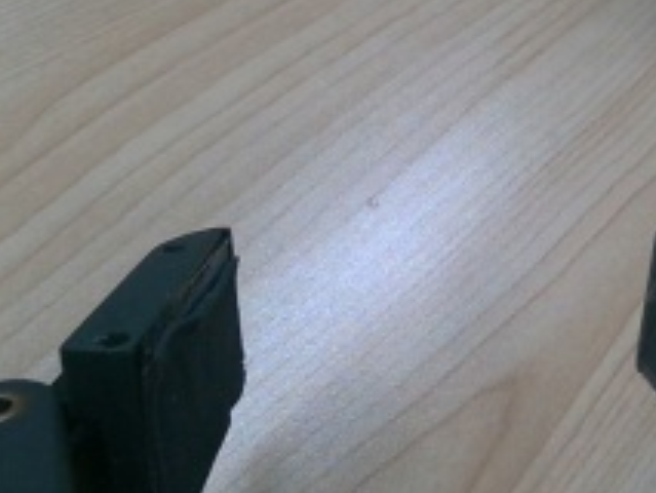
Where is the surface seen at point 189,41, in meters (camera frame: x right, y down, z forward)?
(-0.037, -0.055, 0.190)

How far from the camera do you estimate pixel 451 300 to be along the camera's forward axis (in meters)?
0.15

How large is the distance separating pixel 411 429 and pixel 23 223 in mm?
97

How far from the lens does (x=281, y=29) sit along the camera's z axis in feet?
0.64

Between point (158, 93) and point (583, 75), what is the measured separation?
119 millimetres

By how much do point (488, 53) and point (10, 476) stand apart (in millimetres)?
169

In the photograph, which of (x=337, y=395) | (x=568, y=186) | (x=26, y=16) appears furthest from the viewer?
(x=26, y=16)

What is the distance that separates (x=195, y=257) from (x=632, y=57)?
161 millimetres

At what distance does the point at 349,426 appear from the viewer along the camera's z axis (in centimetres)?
13.5

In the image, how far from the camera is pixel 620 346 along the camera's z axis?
14.7 cm

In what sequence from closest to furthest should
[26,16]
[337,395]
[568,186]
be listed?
[337,395] → [568,186] → [26,16]

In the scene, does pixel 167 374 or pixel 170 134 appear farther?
pixel 170 134

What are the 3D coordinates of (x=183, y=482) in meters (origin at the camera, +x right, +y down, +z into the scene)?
(-0.018, 0.029, 0.084)

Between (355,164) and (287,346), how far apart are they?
5.2cm

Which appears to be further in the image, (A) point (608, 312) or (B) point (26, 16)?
(B) point (26, 16)

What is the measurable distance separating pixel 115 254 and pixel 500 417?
92 millimetres

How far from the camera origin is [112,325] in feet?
0.26

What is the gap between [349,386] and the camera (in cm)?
14.0

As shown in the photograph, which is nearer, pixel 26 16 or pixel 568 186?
pixel 568 186

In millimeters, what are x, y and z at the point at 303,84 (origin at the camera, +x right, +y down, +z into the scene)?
(-6, -43, 184)

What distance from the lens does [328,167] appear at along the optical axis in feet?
0.56

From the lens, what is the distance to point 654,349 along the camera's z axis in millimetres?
99

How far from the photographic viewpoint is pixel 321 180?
16.7 centimetres
